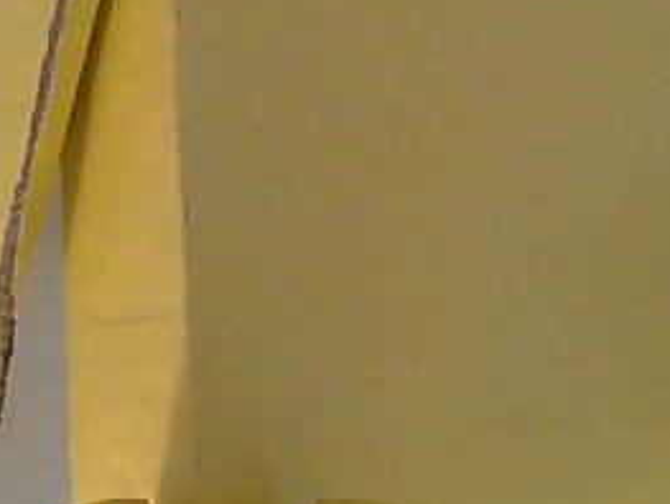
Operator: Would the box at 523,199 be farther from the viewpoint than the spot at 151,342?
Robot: Yes
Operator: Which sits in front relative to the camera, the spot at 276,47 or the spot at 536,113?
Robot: The spot at 276,47
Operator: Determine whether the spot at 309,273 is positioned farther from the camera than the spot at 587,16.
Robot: No
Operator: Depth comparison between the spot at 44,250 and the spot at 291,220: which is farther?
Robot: The spot at 44,250
